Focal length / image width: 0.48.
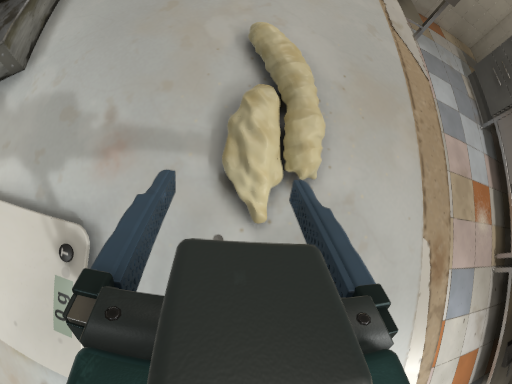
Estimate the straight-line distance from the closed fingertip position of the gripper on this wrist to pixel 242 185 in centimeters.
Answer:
4.9

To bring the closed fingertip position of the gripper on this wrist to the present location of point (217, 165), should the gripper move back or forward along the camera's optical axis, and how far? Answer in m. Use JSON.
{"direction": "forward", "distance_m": 0.069}

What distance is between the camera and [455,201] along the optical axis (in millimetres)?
1251

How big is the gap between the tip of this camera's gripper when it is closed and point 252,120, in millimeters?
78

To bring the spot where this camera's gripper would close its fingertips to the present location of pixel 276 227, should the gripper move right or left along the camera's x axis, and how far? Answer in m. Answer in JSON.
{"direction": "right", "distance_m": 0.035}

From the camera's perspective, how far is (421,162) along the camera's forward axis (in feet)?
0.921

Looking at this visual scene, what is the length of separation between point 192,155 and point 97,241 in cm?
13.0

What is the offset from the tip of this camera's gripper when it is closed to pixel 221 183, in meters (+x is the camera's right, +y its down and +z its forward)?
(-0.018, -0.004, 0.065)

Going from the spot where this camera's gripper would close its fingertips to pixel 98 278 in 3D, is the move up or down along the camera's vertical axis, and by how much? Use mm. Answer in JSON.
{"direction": "down", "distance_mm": 33}

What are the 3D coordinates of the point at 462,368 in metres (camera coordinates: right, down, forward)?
(1.538, 1.315, 1.000)

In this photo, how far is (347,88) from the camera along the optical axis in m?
0.285

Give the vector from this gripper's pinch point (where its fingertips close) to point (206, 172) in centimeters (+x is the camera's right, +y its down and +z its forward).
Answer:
(-3.3, -1.5, 6.5)

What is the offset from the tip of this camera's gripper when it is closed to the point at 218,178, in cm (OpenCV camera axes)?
(-2.1, -0.9, 6.6)

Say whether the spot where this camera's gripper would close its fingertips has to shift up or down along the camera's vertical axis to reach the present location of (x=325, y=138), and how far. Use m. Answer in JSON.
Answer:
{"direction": "up", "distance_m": 0.055}

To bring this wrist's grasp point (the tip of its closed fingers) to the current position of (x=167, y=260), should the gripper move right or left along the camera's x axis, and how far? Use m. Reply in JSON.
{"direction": "left", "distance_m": 0.067}

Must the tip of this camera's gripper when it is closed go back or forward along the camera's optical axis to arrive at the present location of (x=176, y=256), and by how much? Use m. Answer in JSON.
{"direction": "back", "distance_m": 0.124}

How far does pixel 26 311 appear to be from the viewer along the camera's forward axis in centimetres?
15.3

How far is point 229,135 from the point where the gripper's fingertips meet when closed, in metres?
0.078

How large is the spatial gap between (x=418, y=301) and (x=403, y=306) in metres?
0.027

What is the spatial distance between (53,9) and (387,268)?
2.263ft
